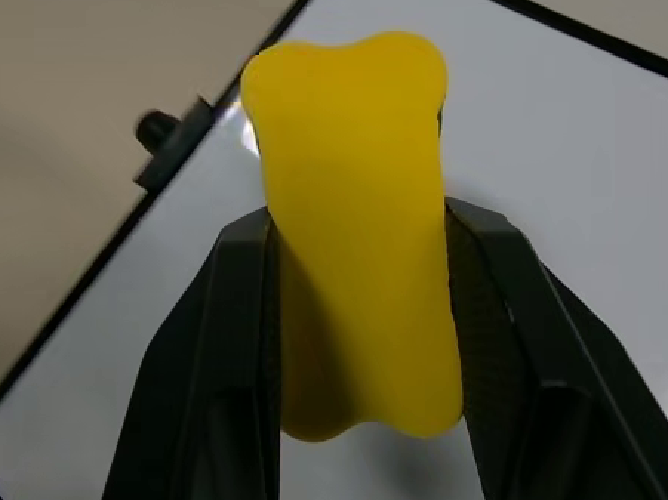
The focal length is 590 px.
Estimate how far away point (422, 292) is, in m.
0.09
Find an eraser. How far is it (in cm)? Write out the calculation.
Location: (354, 219)
Endpoints: (342, 44), (360, 422)
Span in pixels = sqrt((360 - 342)^2 + (422 - 44)^2) = 378 px
Real span: about 6.2 cm
Distance from the camera = focal length * real span / span in pixels = 590 * 6.2 / 378 = 9.7 cm
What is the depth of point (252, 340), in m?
0.07
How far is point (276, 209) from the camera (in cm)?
9.3
